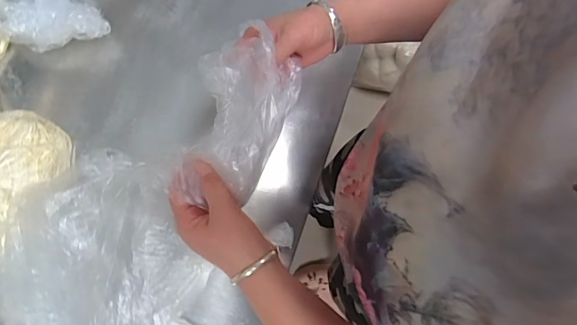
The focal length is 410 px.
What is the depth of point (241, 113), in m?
0.346
